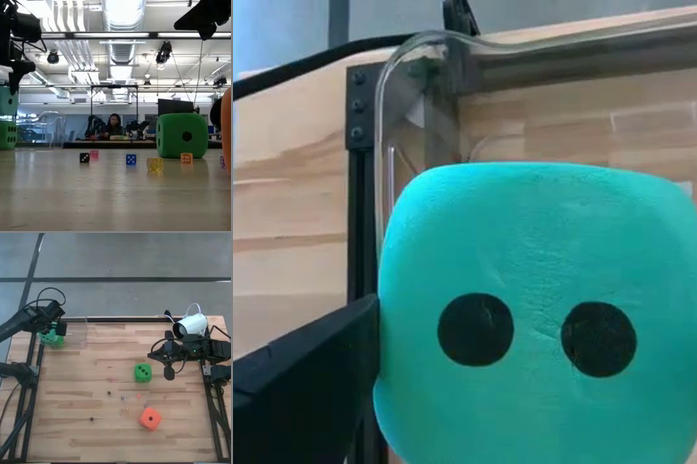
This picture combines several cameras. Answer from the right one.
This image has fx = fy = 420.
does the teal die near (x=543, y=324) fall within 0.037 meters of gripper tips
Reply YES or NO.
YES
